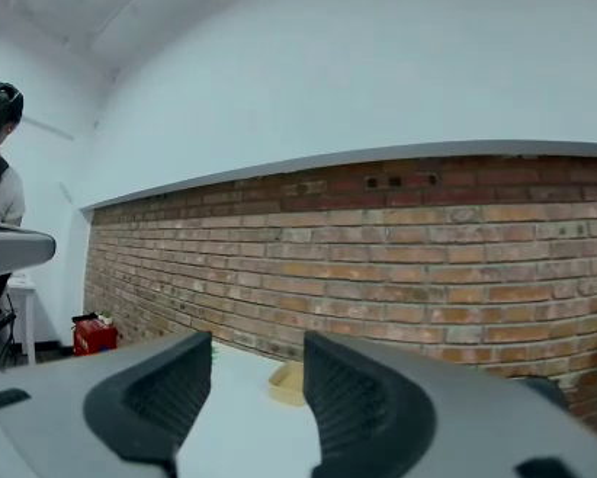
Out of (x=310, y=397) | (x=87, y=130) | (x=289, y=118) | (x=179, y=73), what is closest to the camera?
(x=310, y=397)

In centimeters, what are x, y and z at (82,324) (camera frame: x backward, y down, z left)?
(-100.2, 62.6, 142.7)

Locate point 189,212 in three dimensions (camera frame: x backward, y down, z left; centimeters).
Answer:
(-97.5, -12.6, 52.9)

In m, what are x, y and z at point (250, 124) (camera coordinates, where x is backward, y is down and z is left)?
(-0.728, -0.423, 0.166)

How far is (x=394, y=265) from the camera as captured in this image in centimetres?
65.3

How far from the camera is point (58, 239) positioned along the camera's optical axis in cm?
121.6

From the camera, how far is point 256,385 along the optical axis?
0.553 metres

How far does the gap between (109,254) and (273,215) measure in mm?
1374

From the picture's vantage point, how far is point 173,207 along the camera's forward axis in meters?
1.027

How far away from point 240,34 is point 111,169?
1.228m

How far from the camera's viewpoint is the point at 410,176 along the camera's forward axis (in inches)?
25.98

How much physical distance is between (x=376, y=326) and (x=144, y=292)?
116.5 centimetres

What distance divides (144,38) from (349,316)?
2724 mm

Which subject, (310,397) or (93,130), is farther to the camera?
(93,130)

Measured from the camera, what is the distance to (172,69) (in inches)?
40.36

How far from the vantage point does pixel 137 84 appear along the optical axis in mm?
1210

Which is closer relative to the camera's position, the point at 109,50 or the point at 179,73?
the point at 179,73

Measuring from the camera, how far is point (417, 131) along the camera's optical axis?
0.536 m

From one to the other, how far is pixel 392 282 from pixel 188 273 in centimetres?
84.0

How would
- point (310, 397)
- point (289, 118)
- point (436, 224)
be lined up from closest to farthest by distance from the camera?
point (310, 397), point (436, 224), point (289, 118)

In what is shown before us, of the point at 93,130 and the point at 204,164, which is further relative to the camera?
the point at 93,130

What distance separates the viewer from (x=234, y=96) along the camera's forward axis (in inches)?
30.61

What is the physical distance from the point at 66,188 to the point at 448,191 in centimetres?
260.7
